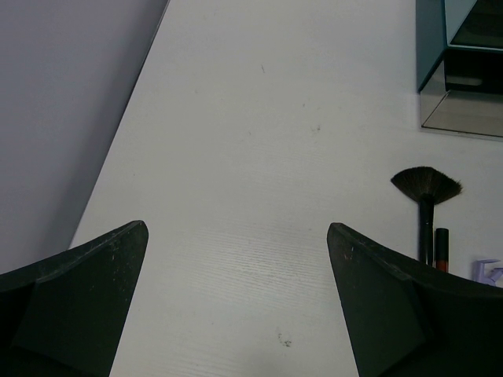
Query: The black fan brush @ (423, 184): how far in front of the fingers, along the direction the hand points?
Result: 0.169 m
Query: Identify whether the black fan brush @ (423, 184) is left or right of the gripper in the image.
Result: right
